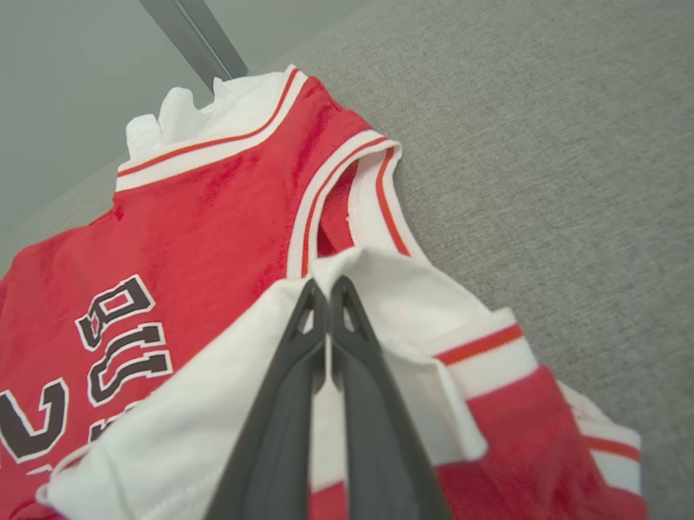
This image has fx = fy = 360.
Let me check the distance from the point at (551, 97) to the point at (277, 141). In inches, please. 5.1 in
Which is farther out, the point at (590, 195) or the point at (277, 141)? the point at (277, 141)
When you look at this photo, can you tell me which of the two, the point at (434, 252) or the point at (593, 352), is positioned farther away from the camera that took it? the point at (434, 252)
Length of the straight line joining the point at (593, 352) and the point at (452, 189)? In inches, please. 3.1 in
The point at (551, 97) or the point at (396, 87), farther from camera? the point at (396, 87)
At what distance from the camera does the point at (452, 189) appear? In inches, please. 6.1 in
